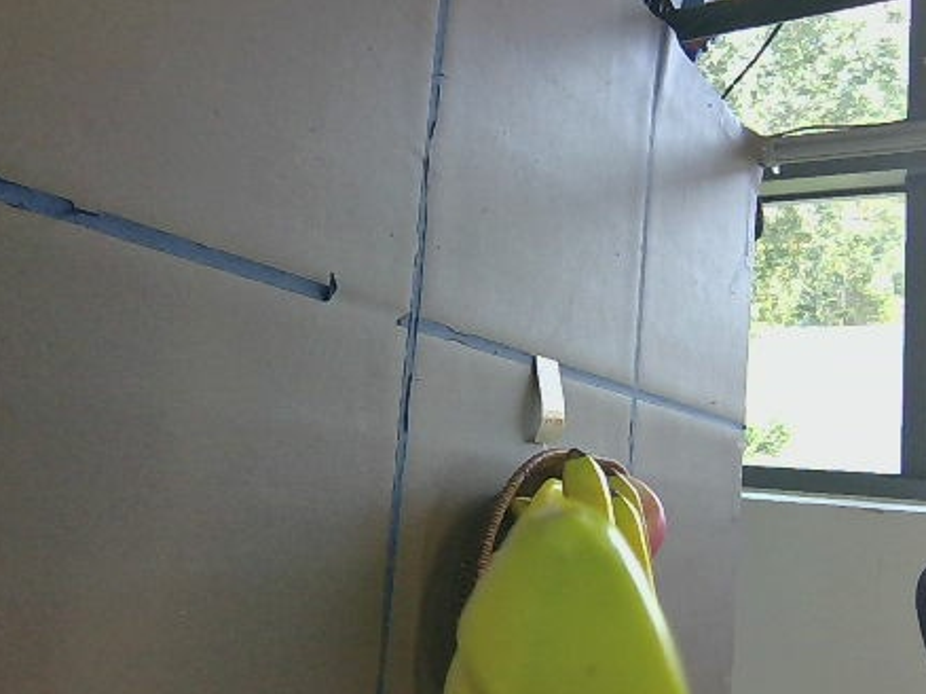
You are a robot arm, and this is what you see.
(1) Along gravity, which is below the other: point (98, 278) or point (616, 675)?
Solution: Point (98, 278).
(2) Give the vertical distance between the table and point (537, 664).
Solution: 303 mm.
